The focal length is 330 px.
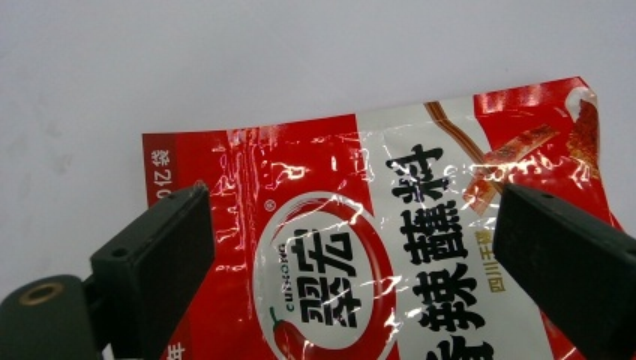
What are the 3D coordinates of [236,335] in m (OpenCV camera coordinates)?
(-0.036, 0.068, 0.142)

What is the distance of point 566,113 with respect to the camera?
0.490 feet

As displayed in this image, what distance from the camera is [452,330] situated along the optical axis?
0.137 m

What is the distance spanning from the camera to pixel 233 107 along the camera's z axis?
18.2 centimetres

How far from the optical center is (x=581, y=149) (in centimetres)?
13.9

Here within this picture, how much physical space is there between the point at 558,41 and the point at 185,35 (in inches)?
8.50

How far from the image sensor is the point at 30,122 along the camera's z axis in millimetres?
187

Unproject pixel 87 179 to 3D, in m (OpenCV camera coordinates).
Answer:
(-0.125, 0.000, 0.176)

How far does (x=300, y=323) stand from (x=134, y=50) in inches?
7.24

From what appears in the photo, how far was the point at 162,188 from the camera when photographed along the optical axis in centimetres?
14.8

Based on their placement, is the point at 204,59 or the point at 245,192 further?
the point at 204,59

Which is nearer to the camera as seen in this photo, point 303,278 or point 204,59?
point 303,278

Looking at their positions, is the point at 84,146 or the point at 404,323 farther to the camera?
the point at 84,146

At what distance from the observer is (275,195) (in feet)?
0.512

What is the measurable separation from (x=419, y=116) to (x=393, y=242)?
0.209 ft

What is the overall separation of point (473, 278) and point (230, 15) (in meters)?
0.196

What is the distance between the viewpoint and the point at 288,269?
149 mm
